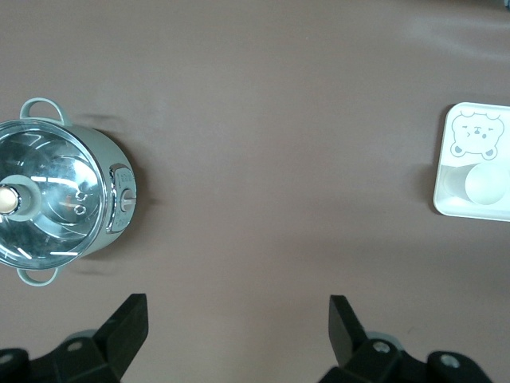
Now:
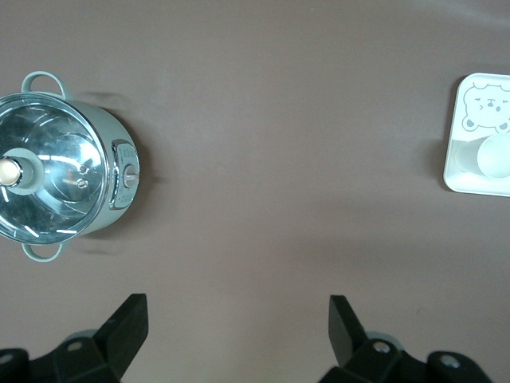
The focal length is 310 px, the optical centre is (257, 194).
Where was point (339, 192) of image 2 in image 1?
[332, 215]
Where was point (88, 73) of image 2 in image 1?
[86, 96]
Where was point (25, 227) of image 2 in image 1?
[22, 251]
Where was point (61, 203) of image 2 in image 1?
[59, 225]
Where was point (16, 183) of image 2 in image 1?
[14, 210]
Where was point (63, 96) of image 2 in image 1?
[62, 123]
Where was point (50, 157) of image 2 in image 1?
[47, 179]
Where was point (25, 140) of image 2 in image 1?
[21, 163]
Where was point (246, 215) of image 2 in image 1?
[242, 237]
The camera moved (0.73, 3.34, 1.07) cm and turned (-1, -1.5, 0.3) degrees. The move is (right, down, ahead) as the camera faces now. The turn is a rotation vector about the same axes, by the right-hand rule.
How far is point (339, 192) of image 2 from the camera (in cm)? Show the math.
Match in image 1: (332, 215)
Lens distortion: small
Corrected for the turn = (332, 215) rotated by (1, 1.5, -0.3) degrees = (341, 209)
Shift in y = 209 - 192 = 17 px
Pixels from centre = 209 - 194 = 15 px
Depth = (focal length * move down - pixels from centre * move ahead) / shift = (310 * 3.34 - 15 * 1.07) / 17 = (1035.4 - 16.05) / 17 = 1019.35 / 17 = 60.0 cm
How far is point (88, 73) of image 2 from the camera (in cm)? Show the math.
Match in image 1: (86, 96)
Lens distortion: small
Corrected for the turn = (86, 96) rotated by (1, 1.5, -0.3) degrees = (95, 92)
Shift in y = 92 - 73 = 19 px
Pixels from centre = 92 - 194 = -102 px
Depth = (focal length * move down - pixels from centre * move ahead) / shift = (310 * 3.34 - (-102) * 1.07) / 19 = (1035.4 - (-109.14)) / 19 = 1144.54 / 19 = 60.2 cm
